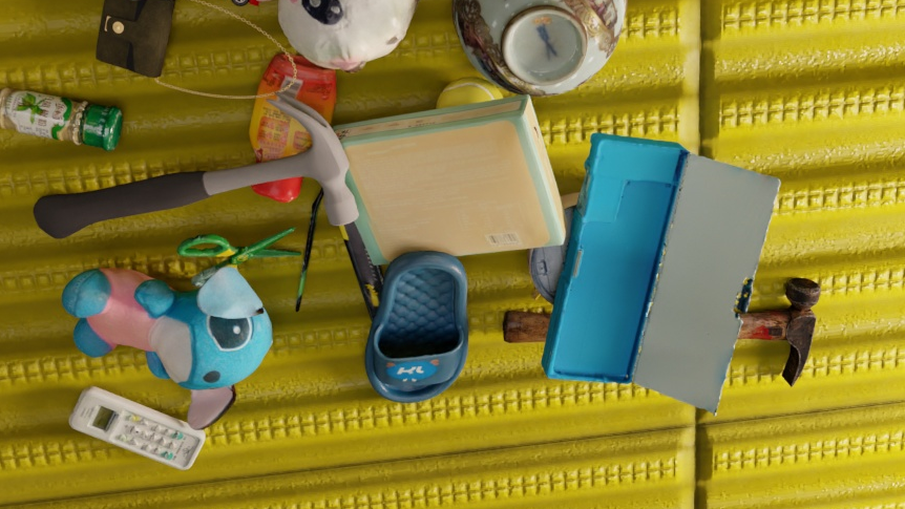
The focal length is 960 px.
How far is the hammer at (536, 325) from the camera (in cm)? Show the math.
Opposite edges: (505, 313), (808, 359)
Actual size parallel to the image plane ≈ 32.2 cm
Size in pixels = √((808 − 505)² + (359 − 313)²) = 306 px
Depth = focal length × actual size ÷ size in pixels = 960 × 32.2 ÷ 306 = 101.0 cm
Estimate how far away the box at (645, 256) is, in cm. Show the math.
Opposite edges: (679, 144), (618, 383)
Actual size parallel to the image plane ≈ 23.2 cm
Size in pixels = √((679 − 618)² + (383 − 144)²) = 247 px
Depth = focal length × actual size ÷ size in pixels = 960 × 23.2 ÷ 247 = 90.2 cm
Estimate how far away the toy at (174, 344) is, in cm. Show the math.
Opposite edges: (73, 339), (272, 339)
Actual size parallel to the image plane ≈ 19.2 cm
Size in pixels = 272 − 73 = 199 px
Depth = focal length × actual size ÷ size in pixels = 960 × 19.2 ÷ 199 = 92.6 cm
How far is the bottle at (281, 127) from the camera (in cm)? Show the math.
Opposite edges: (308, 60), (258, 194)
Actual size parallel to the image plane ≈ 13.3 cm
Size in pixels = √((308 − 258)² + (194 − 60)²) = 143 px
Depth = focal length × actual size ÷ size in pixels = 960 × 13.3 ÷ 143 = 89.3 cm
